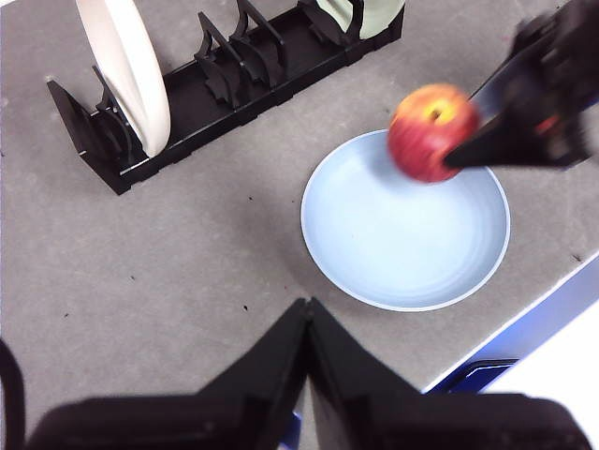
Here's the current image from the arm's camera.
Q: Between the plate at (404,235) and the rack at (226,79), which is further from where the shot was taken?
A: the rack
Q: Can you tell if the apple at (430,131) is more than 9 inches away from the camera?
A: Yep.
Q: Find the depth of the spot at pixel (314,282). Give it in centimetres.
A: Roughly 42.0 centimetres from the viewpoint.
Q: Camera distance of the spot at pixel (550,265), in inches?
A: 15.8 inches, roughly.
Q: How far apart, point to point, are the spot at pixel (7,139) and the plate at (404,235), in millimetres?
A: Somewhere around 511 millimetres.
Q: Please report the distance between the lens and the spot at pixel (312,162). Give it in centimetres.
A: 48.0 centimetres, roughly.
